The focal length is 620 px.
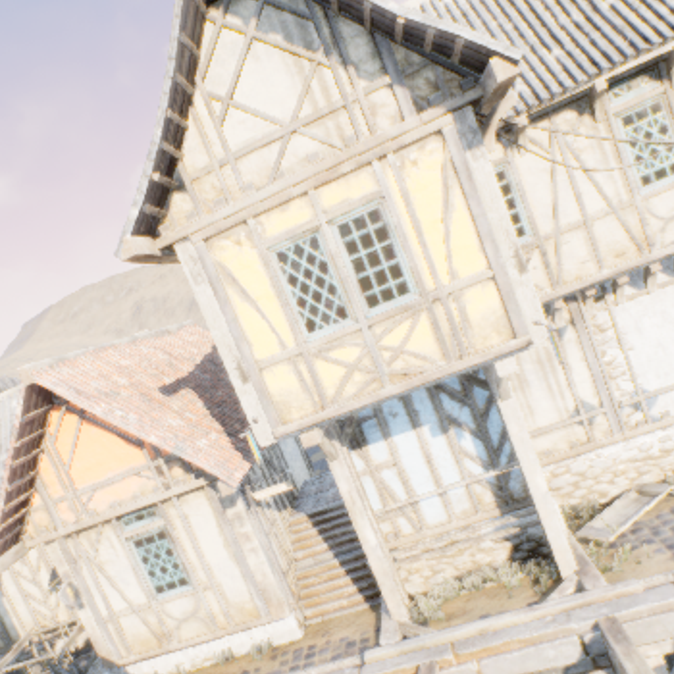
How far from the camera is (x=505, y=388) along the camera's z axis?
29.8 ft

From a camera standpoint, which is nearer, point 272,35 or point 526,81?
point 272,35

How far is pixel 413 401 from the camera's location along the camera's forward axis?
10491 millimetres

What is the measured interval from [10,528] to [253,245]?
6937 millimetres

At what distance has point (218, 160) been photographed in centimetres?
810

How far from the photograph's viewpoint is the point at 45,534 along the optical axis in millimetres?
10760

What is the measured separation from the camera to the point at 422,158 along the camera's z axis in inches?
316

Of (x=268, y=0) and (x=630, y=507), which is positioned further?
(x=630, y=507)

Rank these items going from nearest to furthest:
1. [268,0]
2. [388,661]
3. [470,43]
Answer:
1. [470,43]
2. [268,0]
3. [388,661]

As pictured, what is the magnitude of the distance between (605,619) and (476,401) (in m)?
3.65

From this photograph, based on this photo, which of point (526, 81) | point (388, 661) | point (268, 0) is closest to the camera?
point (268, 0)

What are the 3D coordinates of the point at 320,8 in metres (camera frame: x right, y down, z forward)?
(-0.25, -3.90, 7.89)

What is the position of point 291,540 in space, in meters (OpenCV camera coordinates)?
(-0.98, 4.28, 12.52)

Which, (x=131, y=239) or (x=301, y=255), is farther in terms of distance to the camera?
(x=301, y=255)

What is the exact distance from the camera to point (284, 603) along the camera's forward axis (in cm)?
1083

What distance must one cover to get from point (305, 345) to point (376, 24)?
153 inches

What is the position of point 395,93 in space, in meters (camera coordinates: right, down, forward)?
(0.65, -2.88, 7.88)

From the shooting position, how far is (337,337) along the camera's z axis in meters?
8.28

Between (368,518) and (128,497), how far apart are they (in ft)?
14.4

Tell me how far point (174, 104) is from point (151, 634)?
9372 millimetres

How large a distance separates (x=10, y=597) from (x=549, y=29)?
53.8 ft

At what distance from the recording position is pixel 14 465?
9.72 metres

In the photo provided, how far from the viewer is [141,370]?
12289 millimetres
